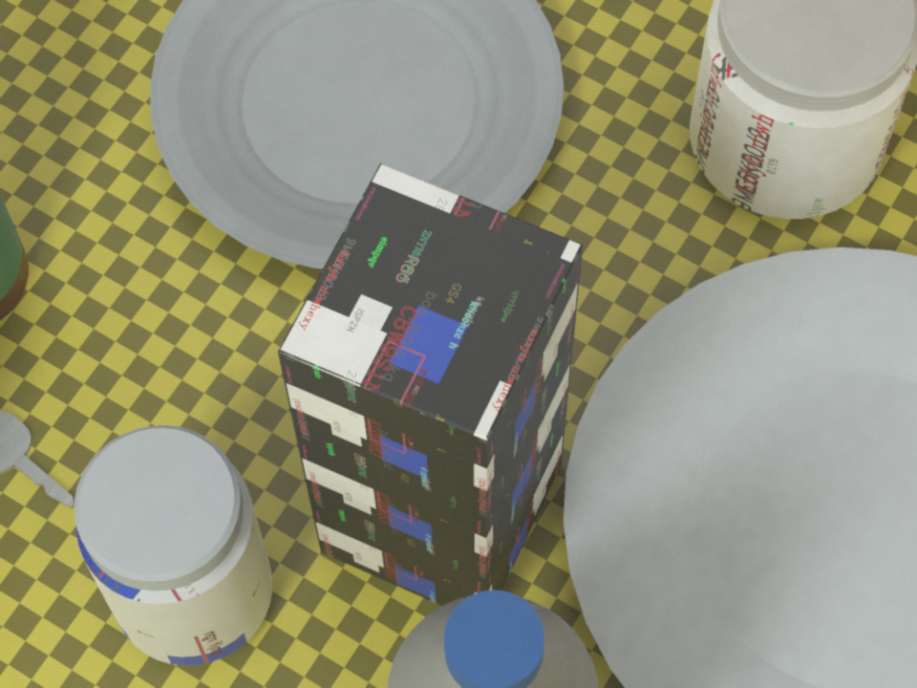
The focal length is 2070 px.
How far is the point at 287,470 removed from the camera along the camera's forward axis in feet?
2.847

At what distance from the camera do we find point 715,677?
81.9 centimetres

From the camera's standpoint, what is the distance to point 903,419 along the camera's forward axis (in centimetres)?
87.0

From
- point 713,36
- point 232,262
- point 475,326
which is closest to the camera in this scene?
point 475,326

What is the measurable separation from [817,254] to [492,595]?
324 millimetres

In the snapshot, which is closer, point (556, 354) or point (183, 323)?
point (556, 354)

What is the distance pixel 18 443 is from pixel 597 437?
0.242 meters

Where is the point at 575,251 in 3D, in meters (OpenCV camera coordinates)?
(0.038, -0.030, 0.682)

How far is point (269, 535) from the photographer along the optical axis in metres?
0.856

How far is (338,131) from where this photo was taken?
3.053ft

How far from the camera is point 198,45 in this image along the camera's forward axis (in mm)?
939

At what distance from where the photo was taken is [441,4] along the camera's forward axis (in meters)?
0.953

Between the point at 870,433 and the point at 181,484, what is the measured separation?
0.297 metres

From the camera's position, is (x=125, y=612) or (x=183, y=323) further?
(x=183, y=323)

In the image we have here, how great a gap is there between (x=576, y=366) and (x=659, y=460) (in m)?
0.058

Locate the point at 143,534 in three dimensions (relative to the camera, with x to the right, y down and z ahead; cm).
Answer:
(-11.3, 6.8, 74.3)

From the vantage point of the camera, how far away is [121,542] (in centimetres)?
74.1
